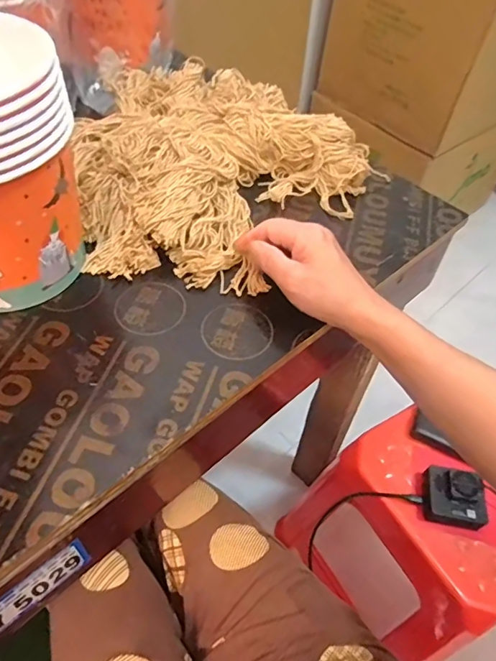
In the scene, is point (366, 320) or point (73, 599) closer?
point (366, 320)

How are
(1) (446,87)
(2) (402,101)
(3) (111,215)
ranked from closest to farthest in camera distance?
1. (3) (111,215)
2. (1) (446,87)
3. (2) (402,101)

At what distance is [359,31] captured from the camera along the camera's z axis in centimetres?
121.7

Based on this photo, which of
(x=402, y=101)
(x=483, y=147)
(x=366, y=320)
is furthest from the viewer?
(x=483, y=147)

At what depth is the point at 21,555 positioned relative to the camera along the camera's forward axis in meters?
0.292

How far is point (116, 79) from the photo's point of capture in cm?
65.4

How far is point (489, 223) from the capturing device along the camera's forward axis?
5.971 feet

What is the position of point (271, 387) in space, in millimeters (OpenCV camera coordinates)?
(42, 102, 838)

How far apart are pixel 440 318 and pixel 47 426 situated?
57.60 inches

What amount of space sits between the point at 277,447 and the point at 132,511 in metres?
0.757

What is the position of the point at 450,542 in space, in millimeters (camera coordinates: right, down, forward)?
(279, 292, 644)

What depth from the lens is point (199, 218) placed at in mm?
464

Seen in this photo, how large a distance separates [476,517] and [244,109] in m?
0.604

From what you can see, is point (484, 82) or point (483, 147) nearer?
point (484, 82)

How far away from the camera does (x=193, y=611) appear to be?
49.8 cm

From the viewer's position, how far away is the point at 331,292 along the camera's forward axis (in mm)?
385

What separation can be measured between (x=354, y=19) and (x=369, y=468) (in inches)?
44.21

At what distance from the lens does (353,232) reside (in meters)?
0.505

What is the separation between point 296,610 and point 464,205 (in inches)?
64.32

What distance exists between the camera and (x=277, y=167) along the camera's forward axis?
55.2 cm

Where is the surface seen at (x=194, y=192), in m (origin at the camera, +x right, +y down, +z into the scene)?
(-0.053, -0.137, 0.466)

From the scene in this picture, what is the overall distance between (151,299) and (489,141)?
153.3 centimetres
